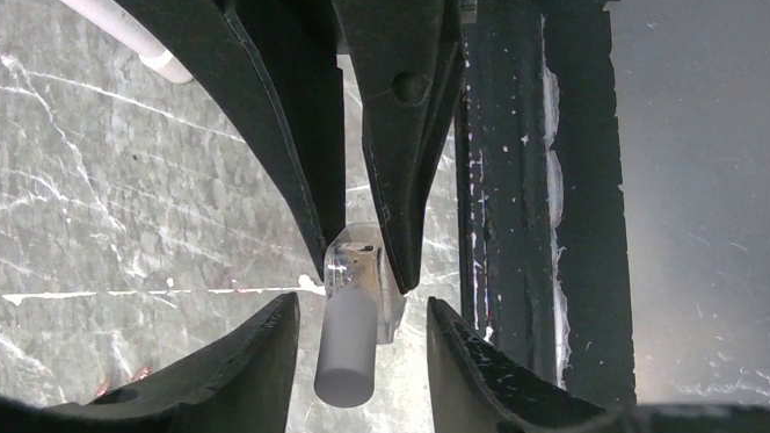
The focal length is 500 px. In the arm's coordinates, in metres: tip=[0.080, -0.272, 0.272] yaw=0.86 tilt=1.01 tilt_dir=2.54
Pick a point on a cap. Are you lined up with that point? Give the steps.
Cap: at (346, 351)
Where the gripper would land, going straight down: (363, 307)
Gap right in the picture ≈ 0.001 m
Gap up in the picture ≈ -0.011 m
Picture right, in the arm's axes = (cos(yaw), sin(yaw)) = (cos(0.86), sin(0.86)) = (0.652, 0.758)
Picture up, in the arm's axes = (-sin(yaw), cos(yaw)) = (-0.758, 0.652)
Move = gap right × picture right + gap up × picture up = 0.001 × (0.652, 0.758) + (-0.011) × (-0.758, 0.652) = (0.009, -0.006) m
Goal = tip + move = (0.080, -0.272) + (0.009, -0.006) = (0.089, -0.278) m
Distance to move = √(0.009² + (-0.006)²) = 0.011 m
Lined up (within 0.02 m)? 0.011 < 0.02, so yes
